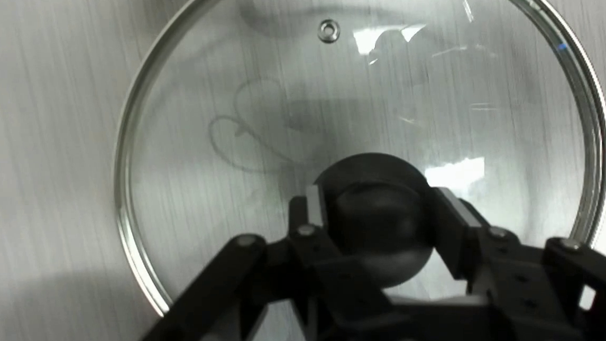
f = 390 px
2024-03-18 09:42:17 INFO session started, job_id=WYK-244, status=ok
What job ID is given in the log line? WYK-244
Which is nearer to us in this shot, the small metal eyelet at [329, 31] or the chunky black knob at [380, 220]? The chunky black knob
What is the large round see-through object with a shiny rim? A pot lid
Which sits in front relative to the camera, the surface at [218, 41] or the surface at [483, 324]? The surface at [483, 324]
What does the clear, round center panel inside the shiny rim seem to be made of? Clear glass
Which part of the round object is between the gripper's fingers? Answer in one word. Knob
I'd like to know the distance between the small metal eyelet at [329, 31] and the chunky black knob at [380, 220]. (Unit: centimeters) 11.7 centimetres
